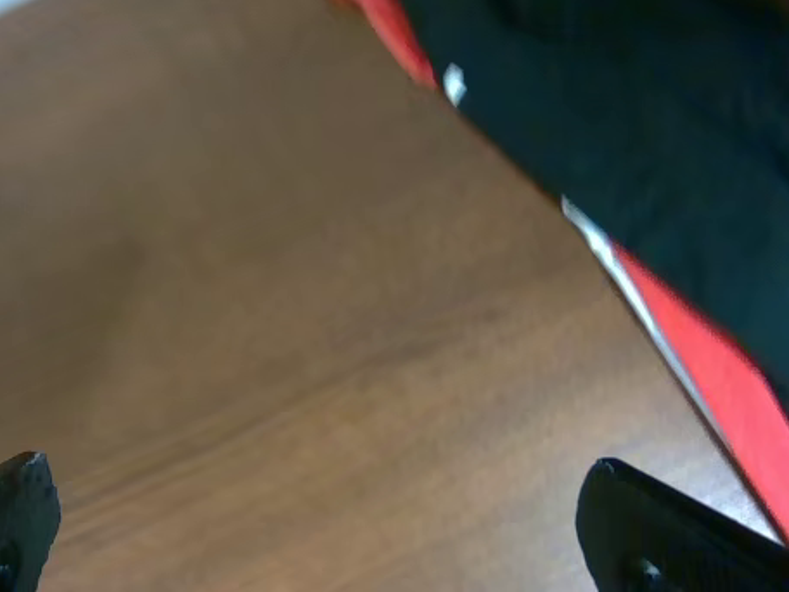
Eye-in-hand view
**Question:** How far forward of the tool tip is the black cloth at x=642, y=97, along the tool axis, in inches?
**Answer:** About 12.7in

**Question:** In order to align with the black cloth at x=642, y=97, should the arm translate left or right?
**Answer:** Right

